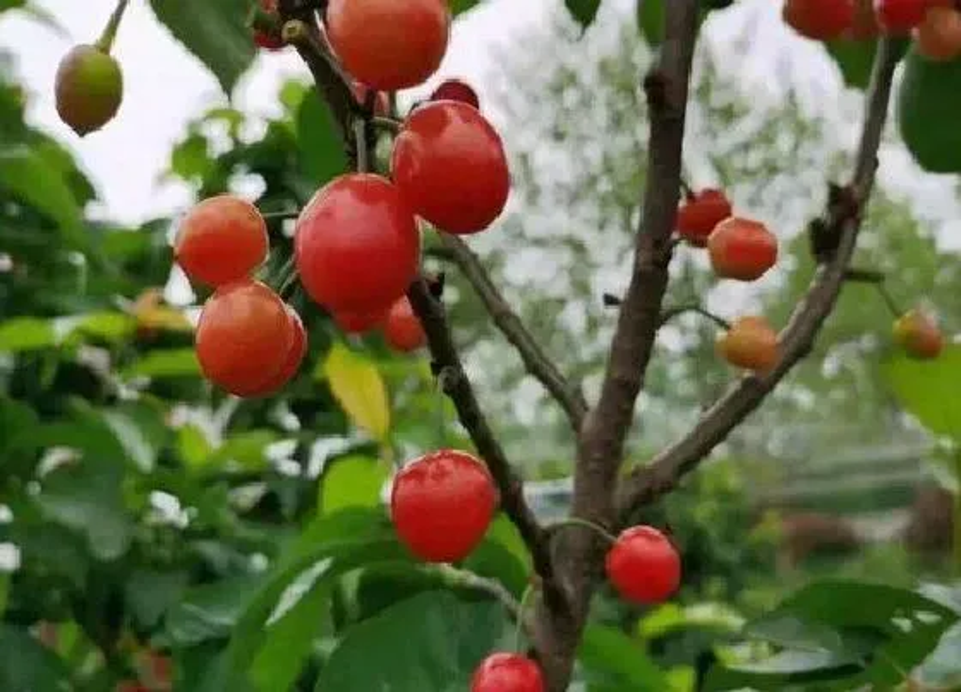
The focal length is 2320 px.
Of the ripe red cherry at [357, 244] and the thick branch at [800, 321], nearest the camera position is the ripe red cherry.
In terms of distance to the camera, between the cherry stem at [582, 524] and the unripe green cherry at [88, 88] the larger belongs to the cherry stem.
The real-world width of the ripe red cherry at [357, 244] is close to 0.7 inches.
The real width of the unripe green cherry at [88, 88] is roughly 0.4 inches.
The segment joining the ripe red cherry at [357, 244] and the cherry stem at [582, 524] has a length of 5.3 inches.
